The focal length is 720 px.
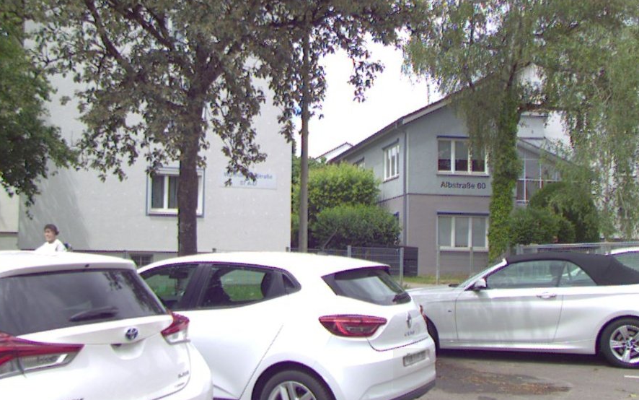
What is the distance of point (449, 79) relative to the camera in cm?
2515

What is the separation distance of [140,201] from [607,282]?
16385 millimetres

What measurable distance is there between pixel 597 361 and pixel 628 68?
54.9 ft

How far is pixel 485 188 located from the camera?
33696 mm

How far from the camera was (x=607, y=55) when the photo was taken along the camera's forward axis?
79.2 ft

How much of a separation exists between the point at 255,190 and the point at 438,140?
1221 cm

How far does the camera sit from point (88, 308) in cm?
343

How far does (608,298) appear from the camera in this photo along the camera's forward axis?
9.31m

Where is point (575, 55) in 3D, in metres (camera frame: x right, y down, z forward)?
(8.27, -4.51, 24.61)

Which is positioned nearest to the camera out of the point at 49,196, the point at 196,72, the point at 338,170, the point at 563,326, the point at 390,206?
the point at 196,72

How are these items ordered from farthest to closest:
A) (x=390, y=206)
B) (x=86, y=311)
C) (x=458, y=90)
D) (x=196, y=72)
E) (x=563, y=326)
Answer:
(x=390, y=206)
(x=458, y=90)
(x=563, y=326)
(x=196, y=72)
(x=86, y=311)

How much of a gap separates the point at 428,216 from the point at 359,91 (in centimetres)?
2349

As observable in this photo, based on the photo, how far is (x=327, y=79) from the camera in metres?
10.7

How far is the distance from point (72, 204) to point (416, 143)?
16.7 metres

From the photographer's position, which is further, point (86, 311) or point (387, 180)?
point (387, 180)

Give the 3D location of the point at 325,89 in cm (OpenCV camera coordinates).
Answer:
(7, -151, 1031)

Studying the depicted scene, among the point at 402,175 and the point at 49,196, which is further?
the point at 402,175

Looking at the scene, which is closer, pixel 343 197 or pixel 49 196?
pixel 49 196

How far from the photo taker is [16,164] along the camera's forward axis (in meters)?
12.7

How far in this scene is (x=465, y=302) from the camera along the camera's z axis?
387 inches

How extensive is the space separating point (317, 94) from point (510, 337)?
3980mm

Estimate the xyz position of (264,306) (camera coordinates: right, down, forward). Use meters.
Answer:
(-0.43, 0.78, 5.38)

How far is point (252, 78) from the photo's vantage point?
9393 millimetres
